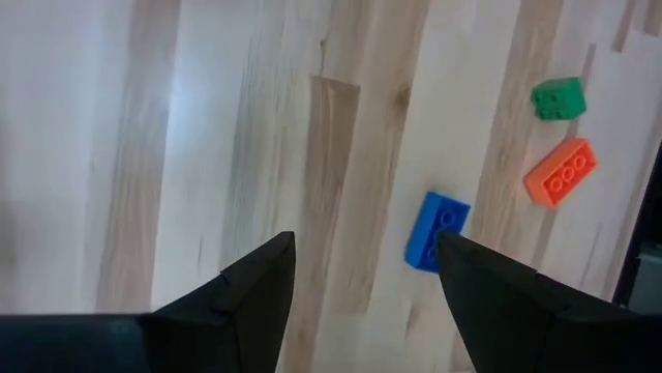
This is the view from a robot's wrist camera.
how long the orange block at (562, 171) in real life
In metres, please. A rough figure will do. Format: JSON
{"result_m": 0.07}
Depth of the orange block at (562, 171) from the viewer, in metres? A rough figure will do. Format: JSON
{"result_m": 0.31}
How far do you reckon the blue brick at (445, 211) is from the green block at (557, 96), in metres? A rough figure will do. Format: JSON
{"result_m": 0.14}
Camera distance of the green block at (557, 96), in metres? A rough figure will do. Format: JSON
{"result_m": 0.28}
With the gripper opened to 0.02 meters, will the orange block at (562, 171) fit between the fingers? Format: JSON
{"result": false}
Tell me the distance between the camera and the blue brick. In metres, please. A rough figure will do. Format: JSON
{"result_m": 0.27}
